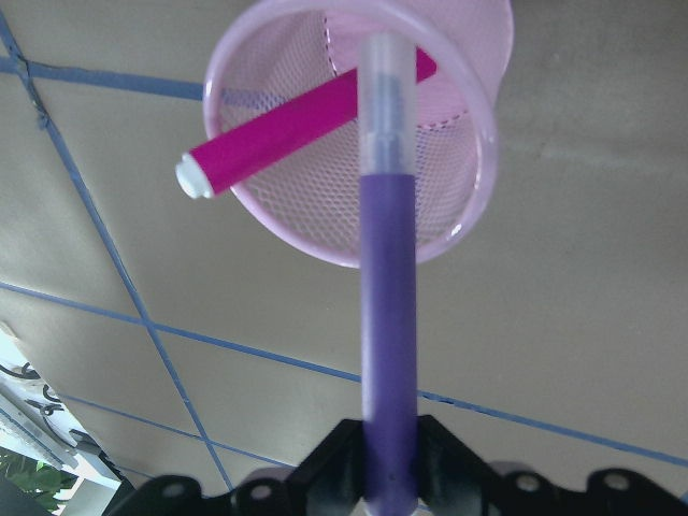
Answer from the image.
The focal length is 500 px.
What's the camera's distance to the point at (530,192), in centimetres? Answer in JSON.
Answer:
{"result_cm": 24.8}
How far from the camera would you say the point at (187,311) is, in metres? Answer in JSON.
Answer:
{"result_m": 0.430}
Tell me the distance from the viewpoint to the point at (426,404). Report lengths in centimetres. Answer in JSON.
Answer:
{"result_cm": 41.4}
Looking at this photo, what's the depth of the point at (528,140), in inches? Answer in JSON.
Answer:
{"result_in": 9.1}
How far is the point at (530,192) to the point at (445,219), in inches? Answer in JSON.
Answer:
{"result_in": 4.2}
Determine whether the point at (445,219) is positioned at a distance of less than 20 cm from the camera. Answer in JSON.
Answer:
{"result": true}
